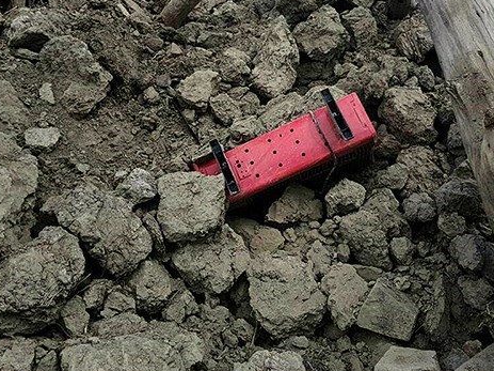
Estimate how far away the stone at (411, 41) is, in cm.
333.8
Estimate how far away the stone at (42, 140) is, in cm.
264.5
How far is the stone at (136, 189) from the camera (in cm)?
244.5
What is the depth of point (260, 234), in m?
2.611
